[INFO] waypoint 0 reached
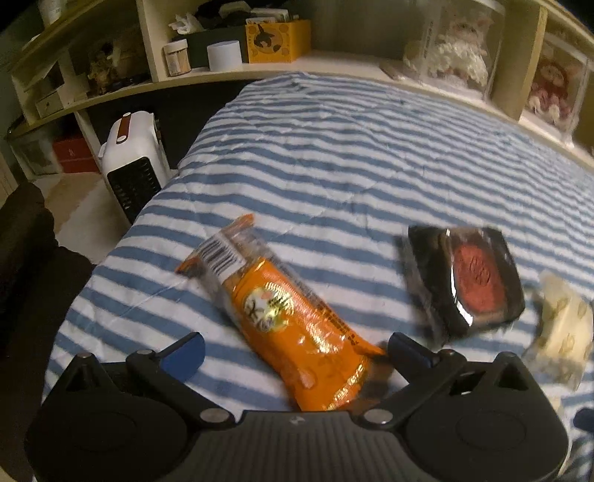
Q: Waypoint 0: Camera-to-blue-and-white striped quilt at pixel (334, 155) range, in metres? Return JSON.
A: {"value_m": 0.235}
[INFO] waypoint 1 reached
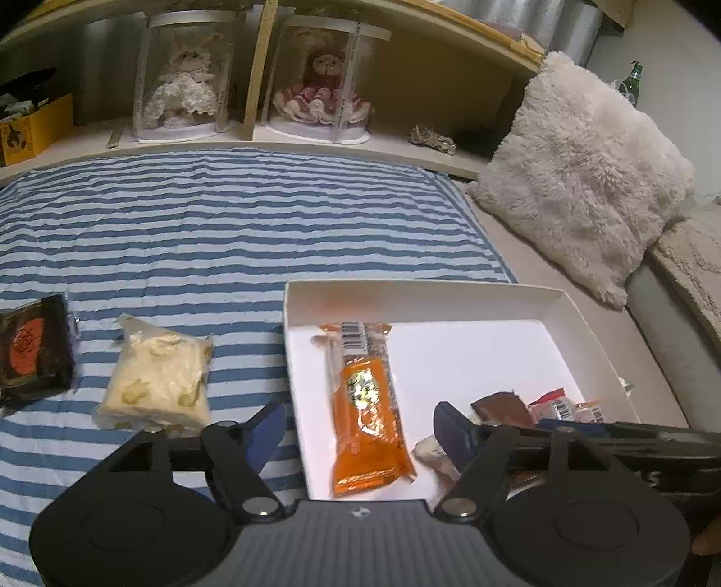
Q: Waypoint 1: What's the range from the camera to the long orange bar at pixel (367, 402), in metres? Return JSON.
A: {"value_m": 0.219}
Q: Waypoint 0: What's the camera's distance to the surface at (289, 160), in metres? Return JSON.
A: {"value_m": 0.230}
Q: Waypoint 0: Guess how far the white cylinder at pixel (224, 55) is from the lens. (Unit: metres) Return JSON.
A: {"value_m": 0.392}
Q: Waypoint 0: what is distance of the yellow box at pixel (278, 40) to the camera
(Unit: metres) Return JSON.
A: {"value_m": 0.385}
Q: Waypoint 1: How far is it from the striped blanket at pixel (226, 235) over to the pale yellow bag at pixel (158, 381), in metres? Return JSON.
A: {"value_m": 0.180}
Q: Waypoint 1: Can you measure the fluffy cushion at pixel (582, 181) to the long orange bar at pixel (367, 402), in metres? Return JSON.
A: {"value_m": 0.486}
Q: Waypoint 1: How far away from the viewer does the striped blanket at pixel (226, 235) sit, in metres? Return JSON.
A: {"value_m": 0.312}
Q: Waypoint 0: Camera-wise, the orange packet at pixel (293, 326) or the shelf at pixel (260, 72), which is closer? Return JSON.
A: {"value": "orange packet"}
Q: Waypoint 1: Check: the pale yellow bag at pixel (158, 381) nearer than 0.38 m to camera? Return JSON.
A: {"value": true}
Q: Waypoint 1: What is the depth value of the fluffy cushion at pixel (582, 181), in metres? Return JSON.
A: {"value_m": 0.410}
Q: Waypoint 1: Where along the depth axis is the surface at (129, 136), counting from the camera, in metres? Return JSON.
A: {"value_m": 0.397}
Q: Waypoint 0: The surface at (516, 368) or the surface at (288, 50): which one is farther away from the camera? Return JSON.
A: {"value": "surface at (288, 50)"}
